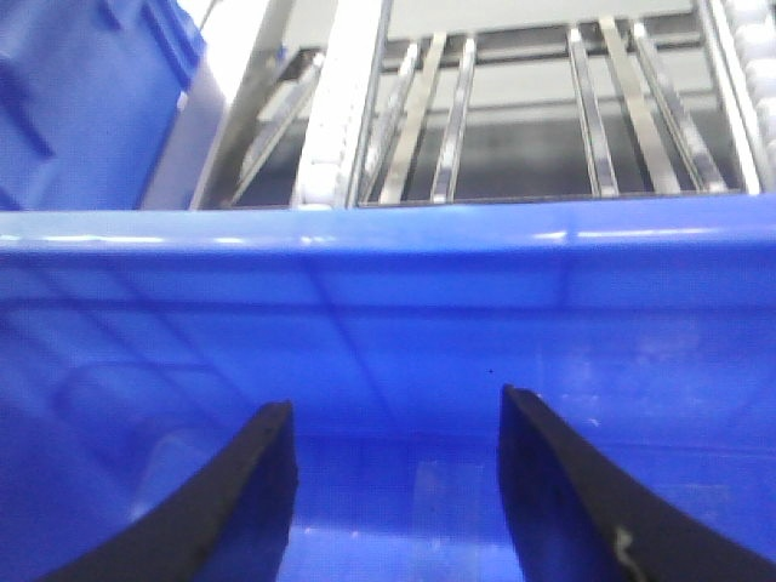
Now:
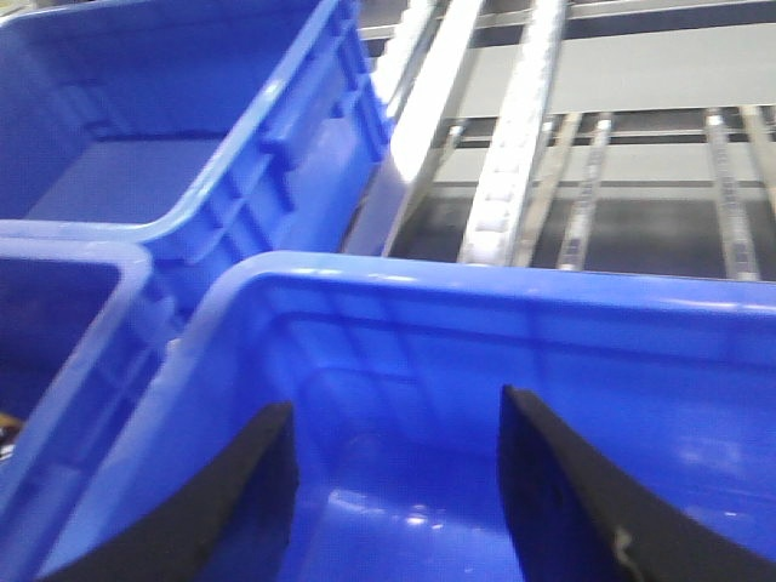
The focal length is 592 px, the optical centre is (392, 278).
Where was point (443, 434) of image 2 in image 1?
hidden
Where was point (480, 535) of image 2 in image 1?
[318, 534]
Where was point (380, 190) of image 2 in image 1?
[188, 125]
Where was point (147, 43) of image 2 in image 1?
out of view
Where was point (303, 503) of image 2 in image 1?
[91, 534]
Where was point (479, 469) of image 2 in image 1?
[316, 454]
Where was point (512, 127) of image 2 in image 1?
[346, 41]
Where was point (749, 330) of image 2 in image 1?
[585, 267]
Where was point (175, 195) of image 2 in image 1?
out of view
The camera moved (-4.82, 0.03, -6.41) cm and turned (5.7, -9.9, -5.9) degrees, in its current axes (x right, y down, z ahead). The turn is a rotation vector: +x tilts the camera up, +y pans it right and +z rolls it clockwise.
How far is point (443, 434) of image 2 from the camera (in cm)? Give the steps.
Match in image 1: hidden, so can't triangulate
Estimated depth ~ 34.5 cm
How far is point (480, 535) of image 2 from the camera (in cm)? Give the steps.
Match in image 1: (318, 534)
Lens distortion: small
Corrected for the turn = (318, 534) rotated by (-5.7, 9.9, 5.9) degrees = (389, 600)
Shift in x = 389 - 480 = -91 px
Pixels from centre = 389 - 392 = -3 px
Depth = (focal length * move right - pixels from centre * move ahead) / shift = (592 * (-4.82) - (-3) * (-6.41)) / (-91) = (-2853.44 - 19.23) / (-91) = -2872.67 / (-91) = 31.6 cm
